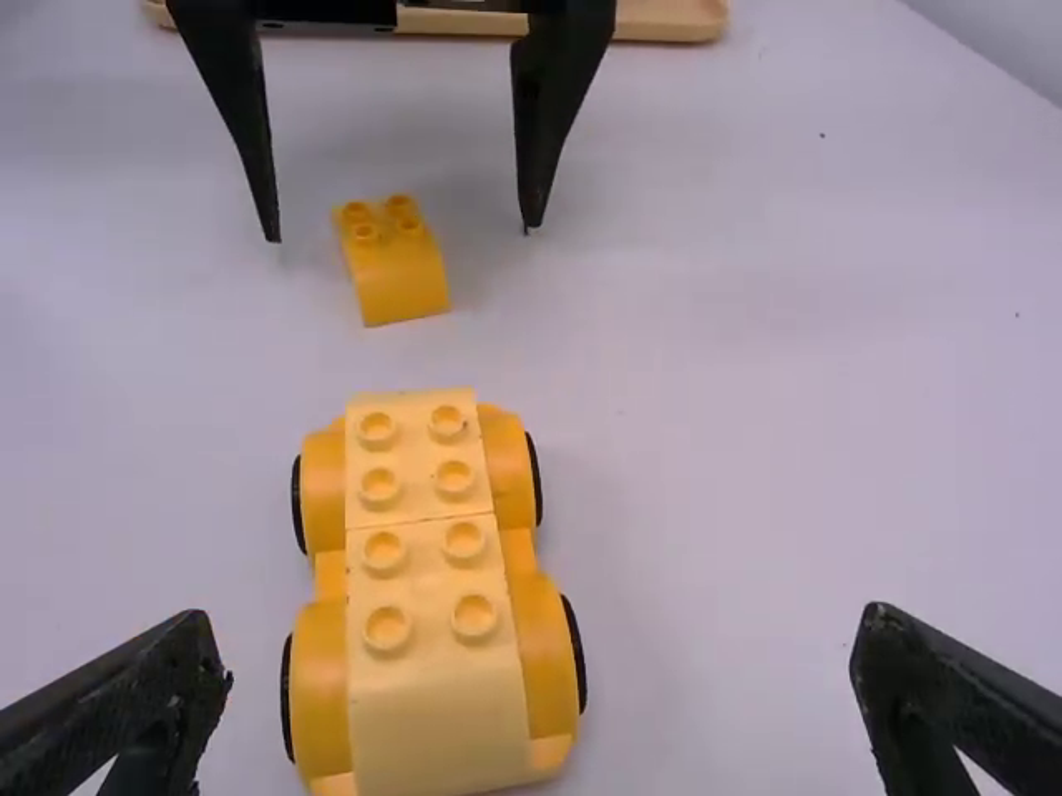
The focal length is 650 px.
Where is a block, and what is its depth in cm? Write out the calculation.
Position in the image: (389, 244)
Opposite edges: (350, 271), (437, 245)
Size in the image = √((437 - 350)² + (271 - 245)²) = 91 px
Actual size ≈ 3.2 cm
Distance = focal length × actual size / size in the image = 650 × 3.2 / 91 = 22.9 cm
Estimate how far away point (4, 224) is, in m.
0.26
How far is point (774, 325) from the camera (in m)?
0.25
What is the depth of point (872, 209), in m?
0.31
